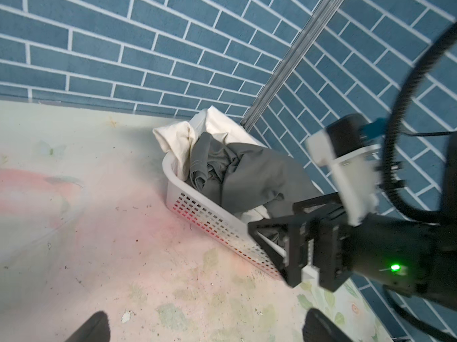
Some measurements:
Question: Question for the scene: gripper goes 700 mm ahead in its facing direction — is the white cloth @ (176, 137) still beyond it?
Answer: no

Question: how far is the white basket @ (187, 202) off the gripper centerline, left or right?
Answer: left by 25 mm

Question: Give the along-axis distance from the fingertip plane to the white basket.
Answer: 262 mm

Question: In which lateral direction, left or right, does the white cloth @ (176, 137) sit relative to the gripper?
Answer: left

